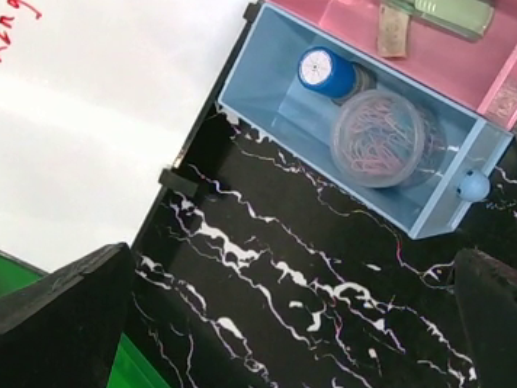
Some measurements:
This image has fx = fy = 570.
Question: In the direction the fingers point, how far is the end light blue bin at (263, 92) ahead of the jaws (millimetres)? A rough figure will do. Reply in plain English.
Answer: Looking down the gripper's axis, the fingertips are behind the end light blue bin at (263, 92) by 239mm.

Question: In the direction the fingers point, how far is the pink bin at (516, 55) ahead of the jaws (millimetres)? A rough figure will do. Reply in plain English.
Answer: Looking down the gripper's axis, the fingertips are behind the pink bin at (516, 55) by 155mm.

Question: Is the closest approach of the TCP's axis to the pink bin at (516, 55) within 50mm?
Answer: No

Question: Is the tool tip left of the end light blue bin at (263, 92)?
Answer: No

